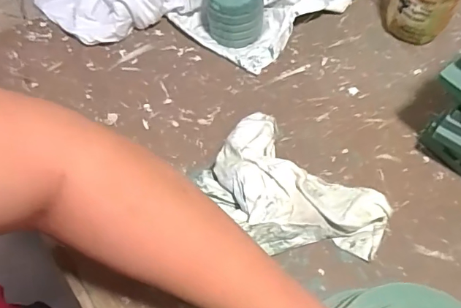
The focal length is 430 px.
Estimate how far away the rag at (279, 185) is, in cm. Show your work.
Opposite edges: (219, 149), (374, 257)
True size ≈ 18.6 cm
Apparent size = √((374 − 219)² + (257 − 149)²) = 189 px
Depth = focal length × true size ÷ apparent size = 430 × 18.6 ÷ 189 = 42.3 cm
